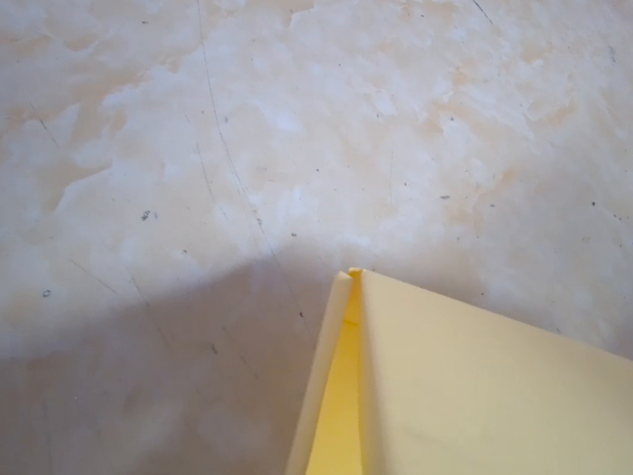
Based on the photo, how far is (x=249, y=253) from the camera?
176 millimetres

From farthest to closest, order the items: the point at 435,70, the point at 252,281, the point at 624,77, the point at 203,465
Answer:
the point at 624,77, the point at 435,70, the point at 252,281, the point at 203,465

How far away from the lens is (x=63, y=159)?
0.171 meters

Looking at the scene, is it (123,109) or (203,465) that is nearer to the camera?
(203,465)

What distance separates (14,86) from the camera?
17.8 cm

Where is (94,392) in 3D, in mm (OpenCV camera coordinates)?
(-71, 48, 140)

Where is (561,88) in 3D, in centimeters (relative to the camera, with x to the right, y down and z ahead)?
(19.9, -11.2, 31.1)

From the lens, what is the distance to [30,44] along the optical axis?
0.614ft

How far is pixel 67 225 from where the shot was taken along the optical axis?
0.528 feet

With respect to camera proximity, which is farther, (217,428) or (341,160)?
(341,160)

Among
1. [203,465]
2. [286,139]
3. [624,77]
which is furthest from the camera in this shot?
[624,77]

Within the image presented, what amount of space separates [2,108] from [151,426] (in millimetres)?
124

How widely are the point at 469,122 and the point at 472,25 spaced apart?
9.2 cm

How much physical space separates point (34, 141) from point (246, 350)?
0.353 feet

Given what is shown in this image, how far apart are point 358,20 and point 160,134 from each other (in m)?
0.146

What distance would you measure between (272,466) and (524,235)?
0.605 ft

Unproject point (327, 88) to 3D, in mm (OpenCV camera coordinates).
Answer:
(8, -75, 229)

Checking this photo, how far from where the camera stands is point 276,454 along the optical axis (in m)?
0.145

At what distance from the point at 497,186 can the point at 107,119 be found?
0.205 meters

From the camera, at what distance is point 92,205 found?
166 mm

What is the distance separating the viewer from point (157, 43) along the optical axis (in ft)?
0.679

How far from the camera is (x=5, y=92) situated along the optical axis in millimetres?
175

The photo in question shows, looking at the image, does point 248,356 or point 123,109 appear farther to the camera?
point 123,109
